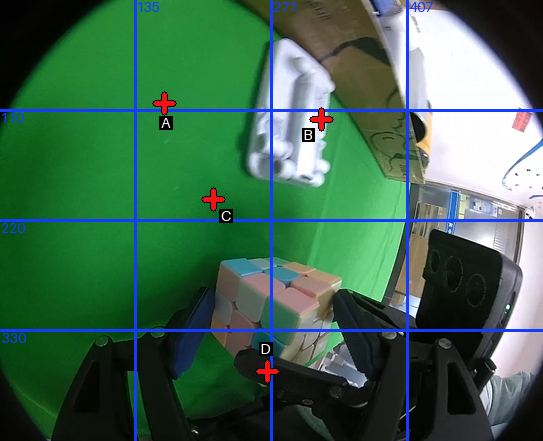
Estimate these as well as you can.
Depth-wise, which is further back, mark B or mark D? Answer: mark B
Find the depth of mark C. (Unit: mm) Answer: 106 mm
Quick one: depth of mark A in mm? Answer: 71 mm
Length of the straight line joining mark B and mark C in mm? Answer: 93 mm
